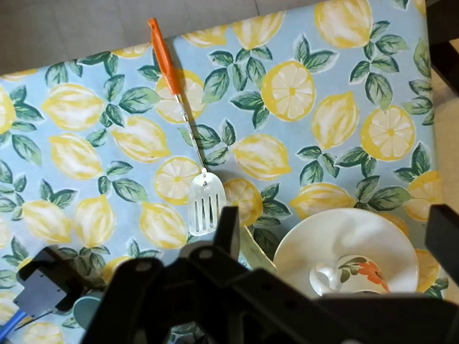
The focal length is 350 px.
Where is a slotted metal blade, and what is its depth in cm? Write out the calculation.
Location: (207, 203)
Edge pixels: (207, 172), (207, 233)
Apparent span = 233 - 172 = 61 px
Actual span ≈ 9.1 cm
Distance = focal length × actual span / apparent span = 350 × 9.1 / 61 = 52.2 cm
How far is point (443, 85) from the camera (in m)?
1.209
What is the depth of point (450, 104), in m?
1.222
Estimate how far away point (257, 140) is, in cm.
50.6
